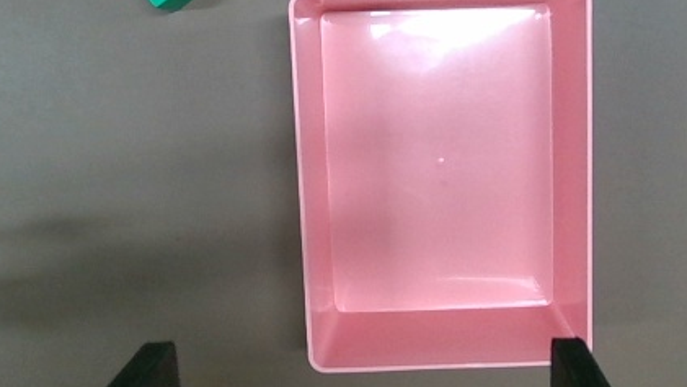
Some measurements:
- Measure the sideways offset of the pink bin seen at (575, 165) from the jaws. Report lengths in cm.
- Roughly 16.1 cm to the right.
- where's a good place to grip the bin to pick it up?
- by its raised rim
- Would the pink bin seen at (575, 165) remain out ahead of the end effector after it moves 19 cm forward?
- Yep
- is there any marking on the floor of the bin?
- a tiny raised dot near the middle
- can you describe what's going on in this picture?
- an empty pink rectangular bin sits on a plain grey surface, seen from above. a bit of a green object peeks in at the top left, and two dark gripper fingers show at the bottom edge. light reflects off the bin's floor near the top.
